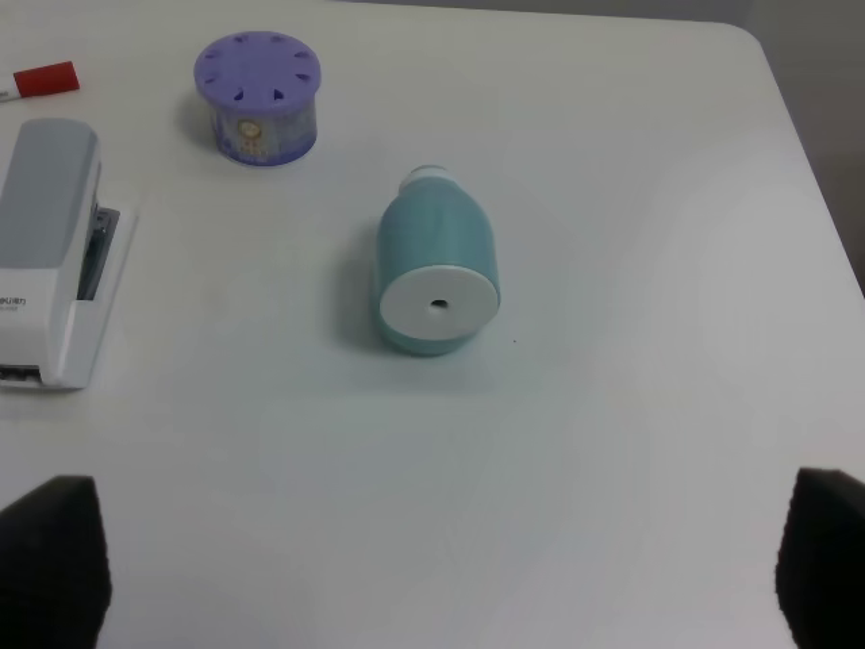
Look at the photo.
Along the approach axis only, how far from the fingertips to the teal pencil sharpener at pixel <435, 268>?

255 millimeters

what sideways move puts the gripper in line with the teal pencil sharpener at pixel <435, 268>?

1 millimeter left

